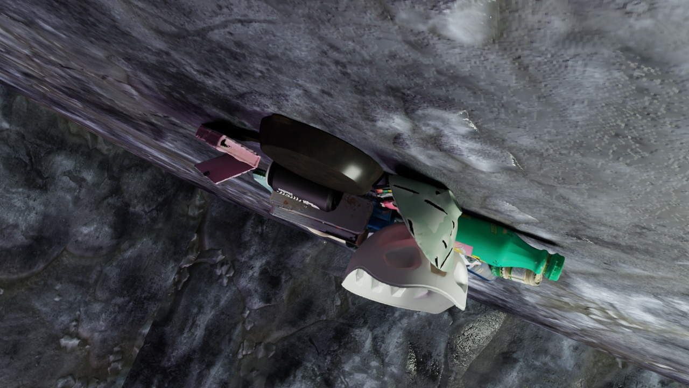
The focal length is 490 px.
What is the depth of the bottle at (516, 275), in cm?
111.1
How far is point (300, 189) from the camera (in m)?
0.95
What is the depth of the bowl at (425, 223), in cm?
75.5
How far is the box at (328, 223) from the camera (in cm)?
105.8
